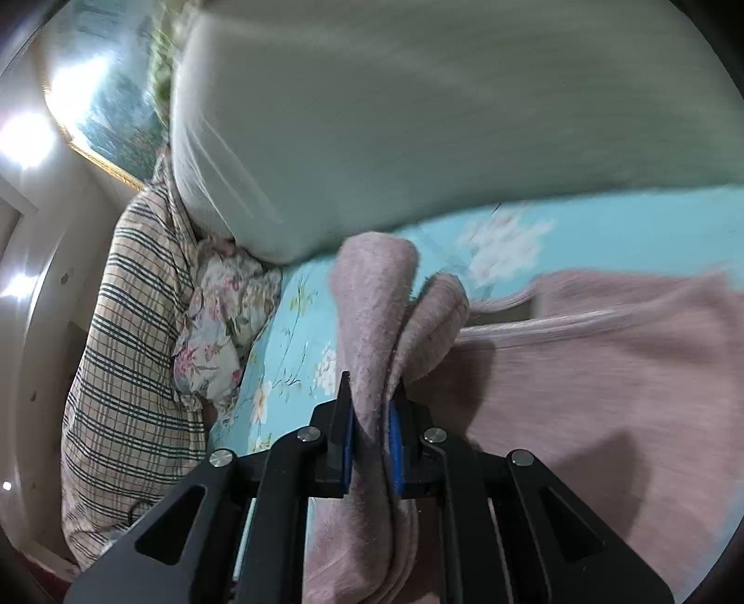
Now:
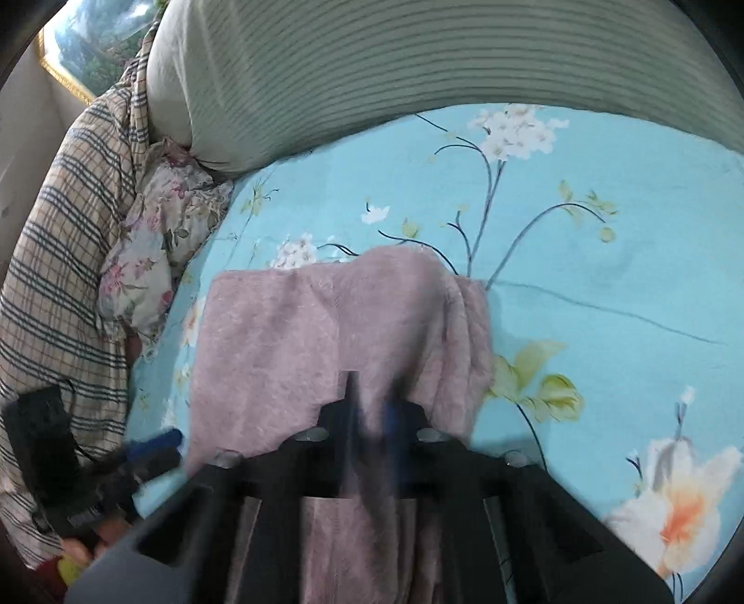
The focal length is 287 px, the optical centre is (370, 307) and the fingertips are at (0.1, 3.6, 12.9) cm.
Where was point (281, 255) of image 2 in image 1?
[325, 360]
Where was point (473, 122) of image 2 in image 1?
[464, 237]
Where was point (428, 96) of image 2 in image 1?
[423, 208]
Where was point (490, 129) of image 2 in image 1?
[478, 247]
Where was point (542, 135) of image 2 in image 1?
[527, 246]
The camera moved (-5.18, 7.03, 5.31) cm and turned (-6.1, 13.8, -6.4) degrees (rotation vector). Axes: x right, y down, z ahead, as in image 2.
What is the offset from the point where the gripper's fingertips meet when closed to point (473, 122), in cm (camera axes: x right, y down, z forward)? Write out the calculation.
Same point in image 1: (464, 237)
Lens distortion: too large to triangulate
Depth by eye ≈ 18.8 cm
Right of the camera ≈ 8.4 cm
Down from the camera ≈ -15.2 cm
From the fingertips = (right, down, depth) − fingertips = (8.4, -15.2, 18.8) − (0.1, 3.6, 12.9) = (8.3, -18.8, 5.9) cm
Would the fingertips close on that exact spot? no
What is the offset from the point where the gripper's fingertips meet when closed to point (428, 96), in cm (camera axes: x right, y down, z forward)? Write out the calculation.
Same point in image 1: (423, 208)
Lens distortion: too large to triangulate
Depth by eye ≈ 20.6 cm
Right of the camera ≈ 5.2 cm
Down from the camera ≈ -19.3 cm
From the fingertips = (right, down, depth) − fingertips = (5.2, -19.3, 20.6) − (0.1, 3.6, 12.9) = (5.1, -22.9, 7.7) cm
Would the fingertips close on that exact spot? no
